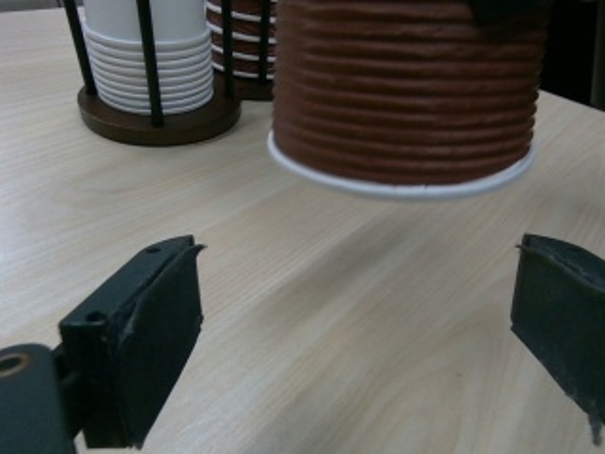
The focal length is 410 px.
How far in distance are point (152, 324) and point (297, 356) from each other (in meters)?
0.089

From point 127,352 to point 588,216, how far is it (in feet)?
0.907

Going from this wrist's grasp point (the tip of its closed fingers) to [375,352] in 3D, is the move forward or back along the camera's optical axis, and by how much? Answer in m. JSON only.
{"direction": "forward", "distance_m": 0.046}

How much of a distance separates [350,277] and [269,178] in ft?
0.283

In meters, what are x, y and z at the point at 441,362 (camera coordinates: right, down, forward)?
(0.054, 0.053, 0.157)

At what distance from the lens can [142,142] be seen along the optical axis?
25.5 centimetres

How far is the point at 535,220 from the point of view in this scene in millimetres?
238

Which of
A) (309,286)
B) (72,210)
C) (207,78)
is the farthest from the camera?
(207,78)

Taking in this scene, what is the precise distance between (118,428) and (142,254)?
33 mm

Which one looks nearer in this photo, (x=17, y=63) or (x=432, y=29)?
(x=432, y=29)

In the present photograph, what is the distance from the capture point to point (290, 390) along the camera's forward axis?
143 mm

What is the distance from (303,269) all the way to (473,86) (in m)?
0.115

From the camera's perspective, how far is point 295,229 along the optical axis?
0.690 ft

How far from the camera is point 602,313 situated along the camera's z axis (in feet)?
0.218

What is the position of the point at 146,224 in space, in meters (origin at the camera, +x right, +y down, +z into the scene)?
(-0.076, -0.001, 0.203)

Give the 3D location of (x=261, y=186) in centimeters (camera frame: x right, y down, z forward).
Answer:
(-2.3, -2.3, 23.7)

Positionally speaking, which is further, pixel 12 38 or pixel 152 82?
pixel 12 38

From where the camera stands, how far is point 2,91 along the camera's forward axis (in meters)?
0.293

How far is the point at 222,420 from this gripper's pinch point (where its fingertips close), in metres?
0.073

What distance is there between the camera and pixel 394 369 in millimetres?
153

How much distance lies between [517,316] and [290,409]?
0.082 metres

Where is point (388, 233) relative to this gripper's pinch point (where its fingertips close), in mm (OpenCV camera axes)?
(29, -3, 103)

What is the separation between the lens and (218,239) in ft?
0.653

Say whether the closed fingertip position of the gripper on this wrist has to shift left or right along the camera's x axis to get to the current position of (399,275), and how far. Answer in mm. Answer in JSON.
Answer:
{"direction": "right", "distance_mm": 30}

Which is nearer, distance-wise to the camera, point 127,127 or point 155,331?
point 155,331

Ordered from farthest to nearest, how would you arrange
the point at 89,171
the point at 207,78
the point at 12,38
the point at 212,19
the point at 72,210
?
the point at 12,38, the point at 212,19, the point at 207,78, the point at 89,171, the point at 72,210

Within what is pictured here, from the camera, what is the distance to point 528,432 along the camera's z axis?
0.453 ft
